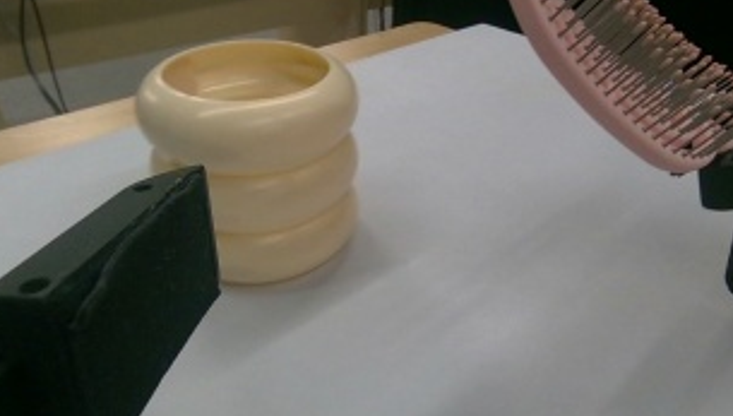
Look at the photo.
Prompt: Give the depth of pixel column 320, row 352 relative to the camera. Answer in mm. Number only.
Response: 244

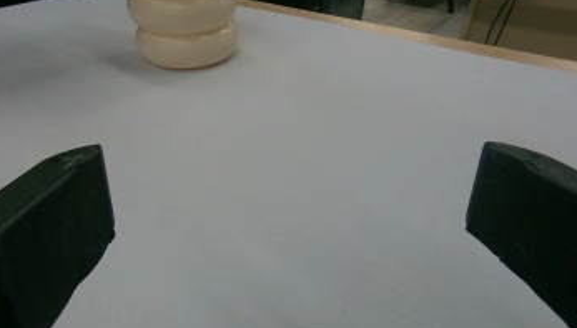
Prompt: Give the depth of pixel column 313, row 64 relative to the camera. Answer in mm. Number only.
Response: 355

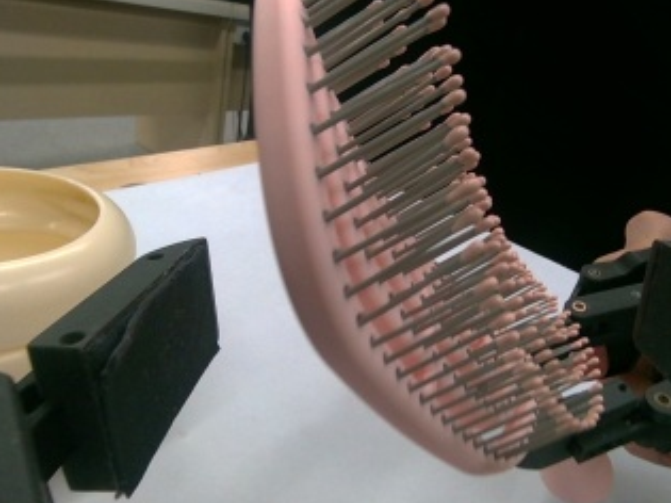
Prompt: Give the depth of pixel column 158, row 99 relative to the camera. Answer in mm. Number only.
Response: 1689

